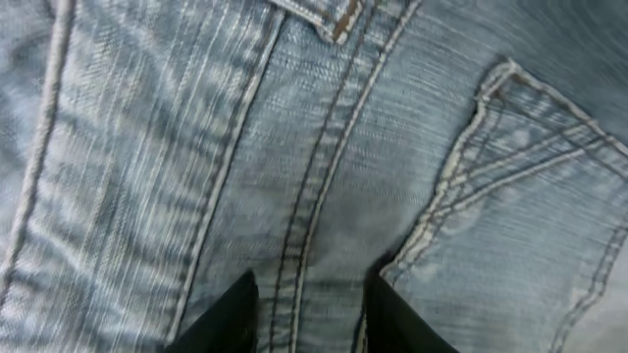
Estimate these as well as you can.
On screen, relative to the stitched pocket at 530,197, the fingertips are lower.
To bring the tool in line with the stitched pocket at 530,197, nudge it right.
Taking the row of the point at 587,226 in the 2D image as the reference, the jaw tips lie below it.
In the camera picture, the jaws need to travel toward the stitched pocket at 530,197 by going up.
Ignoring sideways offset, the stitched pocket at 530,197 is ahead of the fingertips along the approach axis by 1.5 inches.
